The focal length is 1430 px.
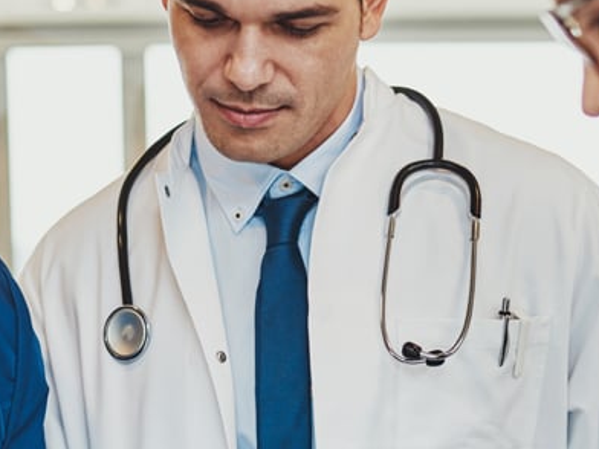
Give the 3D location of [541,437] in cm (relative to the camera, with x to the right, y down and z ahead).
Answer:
(26, 23, 157)

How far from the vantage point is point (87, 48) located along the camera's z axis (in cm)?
343

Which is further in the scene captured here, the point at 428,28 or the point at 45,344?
the point at 428,28

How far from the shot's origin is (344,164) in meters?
1.60

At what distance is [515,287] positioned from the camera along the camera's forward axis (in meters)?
1.57

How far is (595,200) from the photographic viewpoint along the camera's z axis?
163 centimetres

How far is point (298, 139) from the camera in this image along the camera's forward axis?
1561 millimetres

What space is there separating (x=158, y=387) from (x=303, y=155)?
312 mm

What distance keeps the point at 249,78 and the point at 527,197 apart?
1.15ft

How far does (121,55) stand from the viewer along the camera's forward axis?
3437 millimetres

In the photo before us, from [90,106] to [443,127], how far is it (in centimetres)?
186

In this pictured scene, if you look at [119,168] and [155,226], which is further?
[119,168]

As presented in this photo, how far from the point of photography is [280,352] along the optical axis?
154cm

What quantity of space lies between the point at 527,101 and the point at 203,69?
2.20 meters

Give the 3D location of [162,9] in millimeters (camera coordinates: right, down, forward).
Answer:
(-329, -513, 3444)

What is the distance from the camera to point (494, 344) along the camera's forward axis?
1546mm

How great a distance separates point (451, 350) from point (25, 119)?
2081mm

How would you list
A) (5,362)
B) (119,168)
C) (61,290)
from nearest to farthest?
(5,362)
(61,290)
(119,168)

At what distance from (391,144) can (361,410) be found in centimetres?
32

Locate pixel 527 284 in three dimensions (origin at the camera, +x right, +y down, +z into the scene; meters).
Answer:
(0.25, 0.07, 1.58)

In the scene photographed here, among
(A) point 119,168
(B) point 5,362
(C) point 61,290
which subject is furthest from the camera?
(A) point 119,168

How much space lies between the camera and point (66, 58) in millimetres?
3415
